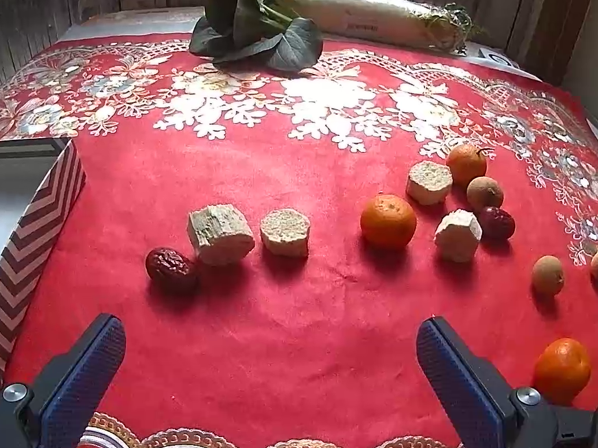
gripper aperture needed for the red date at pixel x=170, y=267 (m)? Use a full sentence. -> The red date at pixel x=170, y=267 is approximately 0.019 meters in width.
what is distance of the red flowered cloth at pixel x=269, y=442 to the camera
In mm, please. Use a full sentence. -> The estimated depth of the red flowered cloth at pixel x=269, y=442 from the camera is 127 millimeters.
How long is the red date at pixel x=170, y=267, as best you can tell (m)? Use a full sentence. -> The physical length of the red date at pixel x=170, y=267 comes to roughly 0.029 meters.
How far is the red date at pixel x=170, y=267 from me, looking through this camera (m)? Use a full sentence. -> The camera is separated from the red date at pixel x=170, y=267 by 0.165 meters.
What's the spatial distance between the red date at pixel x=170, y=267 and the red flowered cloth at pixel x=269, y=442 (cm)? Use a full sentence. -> The vector from the red date at pixel x=170, y=267 to the red flowered cloth at pixel x=269, y=442 has a length of 9.2 centimeters.
